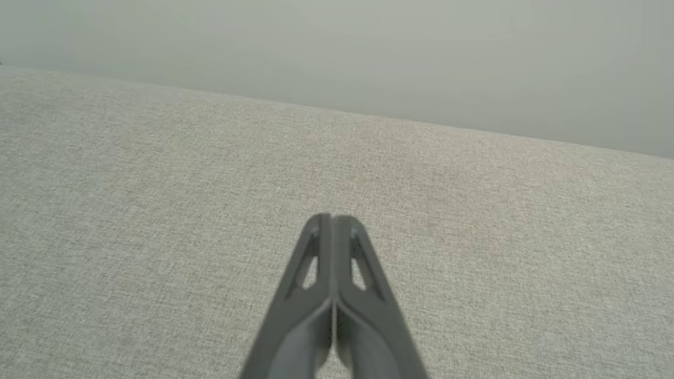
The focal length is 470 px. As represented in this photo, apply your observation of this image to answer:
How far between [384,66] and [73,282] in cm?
48.3

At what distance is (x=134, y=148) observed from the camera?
0.361 meters

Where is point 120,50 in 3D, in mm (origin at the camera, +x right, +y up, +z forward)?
(-335, 215, 702)

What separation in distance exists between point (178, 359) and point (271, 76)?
20.12 inches

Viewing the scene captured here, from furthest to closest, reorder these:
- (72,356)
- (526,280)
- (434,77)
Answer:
(434,77) → (526,280) → (72,356)

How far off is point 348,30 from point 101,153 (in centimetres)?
37.4

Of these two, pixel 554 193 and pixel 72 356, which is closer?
pixel 72 356

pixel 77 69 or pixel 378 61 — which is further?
pixel 77 69

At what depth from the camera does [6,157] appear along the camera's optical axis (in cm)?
33.6

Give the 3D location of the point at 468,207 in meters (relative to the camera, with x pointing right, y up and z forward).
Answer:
(0.095, -0.013, 0.346)

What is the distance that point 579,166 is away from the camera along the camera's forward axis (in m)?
0.420

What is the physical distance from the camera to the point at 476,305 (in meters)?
0.273

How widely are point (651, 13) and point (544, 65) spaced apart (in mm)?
121

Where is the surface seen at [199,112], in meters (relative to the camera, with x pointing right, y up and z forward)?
(-0.128, 0.072, 0.427)

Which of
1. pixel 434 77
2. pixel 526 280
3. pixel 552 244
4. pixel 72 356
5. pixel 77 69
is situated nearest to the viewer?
pixel 72 356

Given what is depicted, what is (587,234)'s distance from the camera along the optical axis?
1.103 feet

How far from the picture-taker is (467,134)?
46.1cm

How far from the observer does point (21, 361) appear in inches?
8.67

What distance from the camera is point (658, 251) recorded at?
0.331 m

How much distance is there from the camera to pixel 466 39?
1.936 ft

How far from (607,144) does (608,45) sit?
5.56 inches

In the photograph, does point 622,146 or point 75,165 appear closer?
point 75,165

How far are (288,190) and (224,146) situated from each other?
0.077 m
